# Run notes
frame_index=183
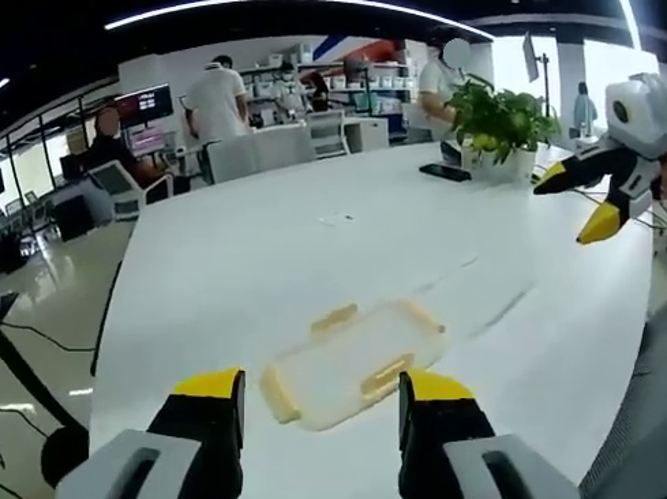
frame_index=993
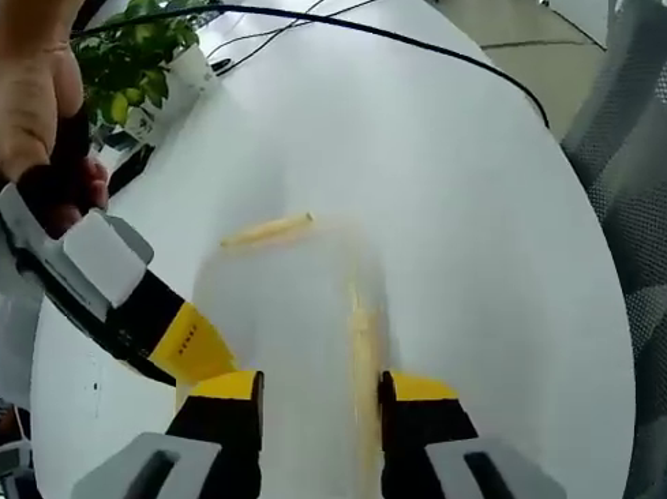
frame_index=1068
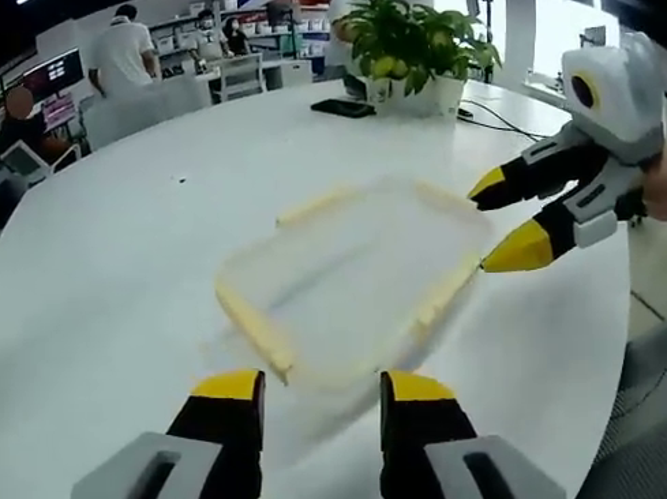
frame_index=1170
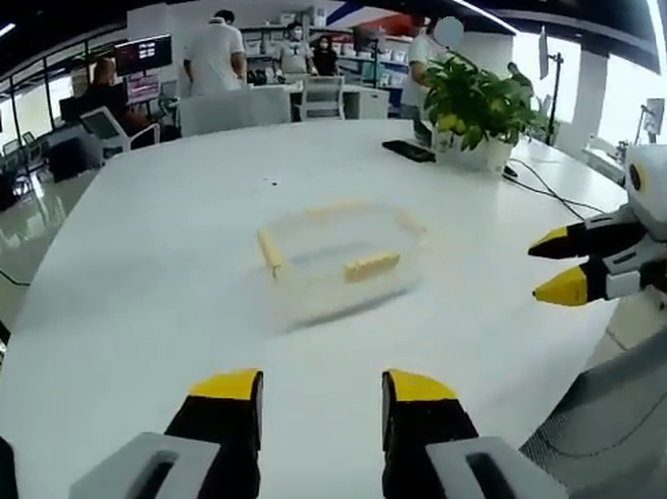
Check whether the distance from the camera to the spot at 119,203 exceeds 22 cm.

Yes

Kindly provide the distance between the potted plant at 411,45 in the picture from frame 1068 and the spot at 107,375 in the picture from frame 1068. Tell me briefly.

The distance is about 74.5 cm.

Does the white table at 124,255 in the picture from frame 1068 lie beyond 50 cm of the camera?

No

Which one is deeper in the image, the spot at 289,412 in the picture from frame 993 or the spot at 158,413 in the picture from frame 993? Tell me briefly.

The spot at 158,413 in the picture from frame 993 is farther.

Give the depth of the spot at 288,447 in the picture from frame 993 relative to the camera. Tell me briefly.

Estimated at 17.2 cm.

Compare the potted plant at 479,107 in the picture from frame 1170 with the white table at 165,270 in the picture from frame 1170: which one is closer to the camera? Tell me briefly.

The white table is in front.

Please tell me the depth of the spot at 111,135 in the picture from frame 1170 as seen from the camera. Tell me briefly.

Somewhere near 162.9 cm.

